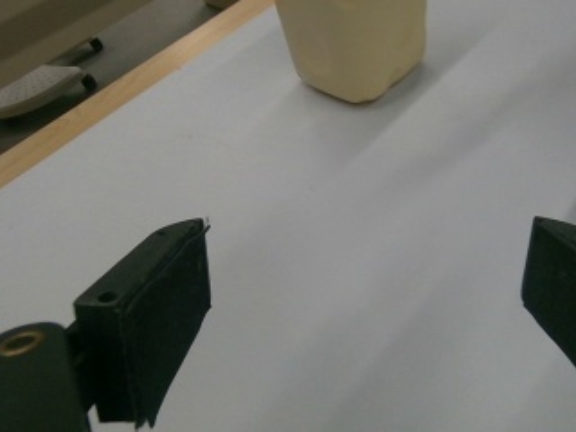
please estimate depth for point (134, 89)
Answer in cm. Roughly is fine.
42 cm

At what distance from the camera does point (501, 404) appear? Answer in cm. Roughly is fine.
15 cm

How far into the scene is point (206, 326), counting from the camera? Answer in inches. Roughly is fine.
8 in

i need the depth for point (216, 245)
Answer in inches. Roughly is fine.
10 in

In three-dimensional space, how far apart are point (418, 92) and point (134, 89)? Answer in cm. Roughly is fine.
30 cm

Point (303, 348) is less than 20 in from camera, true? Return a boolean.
true

